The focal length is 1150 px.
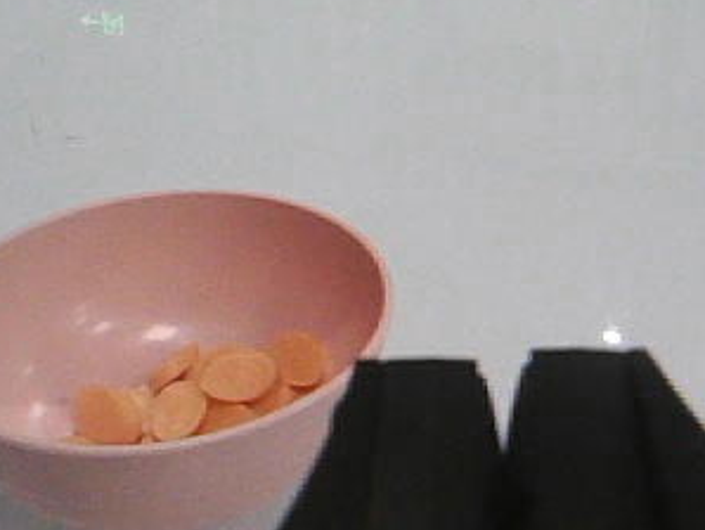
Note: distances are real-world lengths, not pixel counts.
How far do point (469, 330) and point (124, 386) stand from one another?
12.4cm

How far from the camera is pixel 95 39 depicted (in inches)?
27.38

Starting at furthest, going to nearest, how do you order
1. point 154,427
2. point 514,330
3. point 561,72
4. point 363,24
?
point 363,24
point 561,72
point 514,330
point 154,427

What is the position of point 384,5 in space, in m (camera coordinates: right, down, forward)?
(0.019, -0.166, 0.734)

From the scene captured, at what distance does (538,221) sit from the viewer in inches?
19.77

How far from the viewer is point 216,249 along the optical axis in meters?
0.41

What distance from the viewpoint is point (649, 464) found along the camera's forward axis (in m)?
0.10

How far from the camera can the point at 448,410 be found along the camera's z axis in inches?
4.24

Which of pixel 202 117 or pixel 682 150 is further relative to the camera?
pixel 202 117

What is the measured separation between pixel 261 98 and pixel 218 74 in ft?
0.14

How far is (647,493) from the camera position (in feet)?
0.31

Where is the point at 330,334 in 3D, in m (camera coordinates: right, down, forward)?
(-0.007, 0.023, 0.394)

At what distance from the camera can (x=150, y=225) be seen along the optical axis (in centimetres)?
40.7

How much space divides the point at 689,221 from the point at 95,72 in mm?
340

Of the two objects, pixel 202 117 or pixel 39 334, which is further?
pixel 202 117

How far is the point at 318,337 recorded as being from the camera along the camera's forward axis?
1.304ft

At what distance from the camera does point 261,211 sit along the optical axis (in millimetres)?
408

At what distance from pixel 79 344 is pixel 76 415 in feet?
0.08

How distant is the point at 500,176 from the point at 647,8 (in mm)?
254

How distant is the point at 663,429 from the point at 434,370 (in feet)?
0.08

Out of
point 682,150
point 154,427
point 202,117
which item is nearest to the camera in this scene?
point 154,427

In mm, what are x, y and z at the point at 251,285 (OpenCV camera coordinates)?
(-34, 6, 411)
